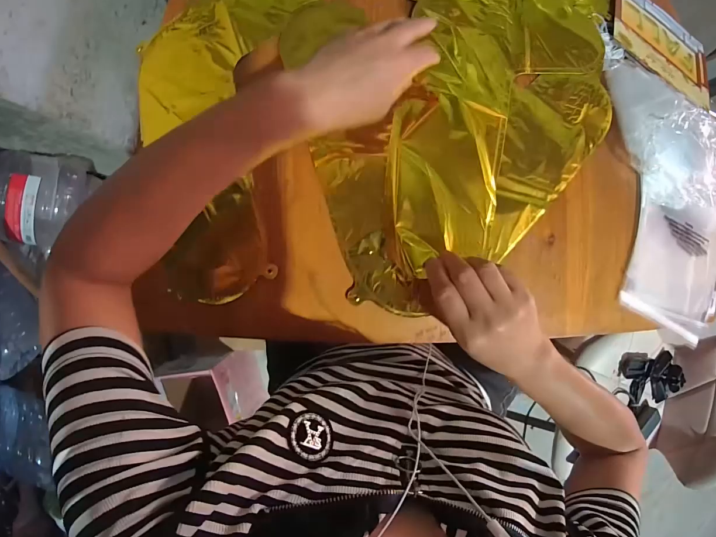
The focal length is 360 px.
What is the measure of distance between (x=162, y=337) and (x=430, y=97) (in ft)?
3.998

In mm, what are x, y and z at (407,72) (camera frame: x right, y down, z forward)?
(38, -154, 251)

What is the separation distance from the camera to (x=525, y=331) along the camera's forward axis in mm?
273

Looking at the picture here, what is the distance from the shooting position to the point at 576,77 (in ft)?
1.082

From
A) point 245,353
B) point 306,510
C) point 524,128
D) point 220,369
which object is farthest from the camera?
point 245,353

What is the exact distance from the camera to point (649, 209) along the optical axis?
33.6 centimetres

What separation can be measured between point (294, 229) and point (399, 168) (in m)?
0.119

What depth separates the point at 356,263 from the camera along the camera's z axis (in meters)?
0.353

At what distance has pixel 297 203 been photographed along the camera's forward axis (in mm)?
353

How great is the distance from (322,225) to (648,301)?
40.6cm

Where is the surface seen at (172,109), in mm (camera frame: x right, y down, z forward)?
(-216, -183, 346)

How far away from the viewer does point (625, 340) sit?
0.632 metres

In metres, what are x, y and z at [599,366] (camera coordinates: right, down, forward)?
(0.544, 0.223, 0.657)

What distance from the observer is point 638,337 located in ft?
2.095

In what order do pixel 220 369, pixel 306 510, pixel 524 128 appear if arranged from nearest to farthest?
pixel 306 510 → pixel 524 128 → pixel 220 369

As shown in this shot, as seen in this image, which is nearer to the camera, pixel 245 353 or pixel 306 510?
pixel 306 510

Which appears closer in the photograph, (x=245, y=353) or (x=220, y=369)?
(x=220, y=369)

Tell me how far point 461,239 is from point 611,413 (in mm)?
250

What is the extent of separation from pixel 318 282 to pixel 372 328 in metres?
0.070

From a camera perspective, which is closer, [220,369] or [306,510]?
[306,510]

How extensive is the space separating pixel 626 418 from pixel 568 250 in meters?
0.204

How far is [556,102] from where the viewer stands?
34.0cm

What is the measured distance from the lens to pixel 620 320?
35.4 cm
